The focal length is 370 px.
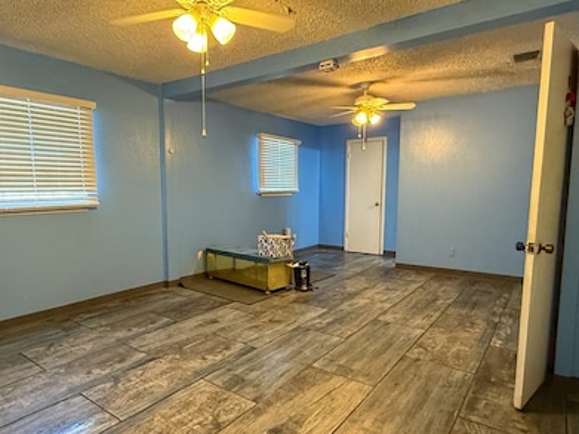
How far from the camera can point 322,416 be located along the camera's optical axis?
1.94 metres

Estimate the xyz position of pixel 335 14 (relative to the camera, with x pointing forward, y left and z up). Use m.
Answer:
(2.67, -0.28, 1.38)

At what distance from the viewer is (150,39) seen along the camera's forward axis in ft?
9.36

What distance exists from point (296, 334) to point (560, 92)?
2260mm

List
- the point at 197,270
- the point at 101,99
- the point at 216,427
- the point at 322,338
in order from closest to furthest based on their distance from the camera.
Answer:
the point at 216,427
the point at 322,338
the point at 101,99
the point at 197,270

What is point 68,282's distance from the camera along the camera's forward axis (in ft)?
10.9

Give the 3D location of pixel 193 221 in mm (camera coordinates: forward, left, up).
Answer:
(4626, 1260, -62)

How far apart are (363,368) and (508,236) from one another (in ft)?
10.9

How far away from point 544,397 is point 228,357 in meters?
1.87

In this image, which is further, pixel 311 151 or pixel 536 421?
pixel 311 151

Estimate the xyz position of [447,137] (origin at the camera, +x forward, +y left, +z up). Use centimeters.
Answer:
(521, -200, 103)

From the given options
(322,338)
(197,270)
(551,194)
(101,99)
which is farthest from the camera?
(197,270)

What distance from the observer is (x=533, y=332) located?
2.18 meters

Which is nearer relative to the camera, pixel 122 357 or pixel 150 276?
pixel 122 357

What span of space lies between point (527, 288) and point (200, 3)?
7.26 ft

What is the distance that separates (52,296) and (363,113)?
12.6ft

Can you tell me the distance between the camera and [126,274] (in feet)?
12.6

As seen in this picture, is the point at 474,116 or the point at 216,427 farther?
the point at 474,116

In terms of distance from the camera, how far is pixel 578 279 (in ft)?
7.92

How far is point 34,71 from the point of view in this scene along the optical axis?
3018 mm

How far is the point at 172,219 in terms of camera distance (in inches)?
170

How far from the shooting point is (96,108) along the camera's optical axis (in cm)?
351

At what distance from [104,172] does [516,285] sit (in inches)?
190
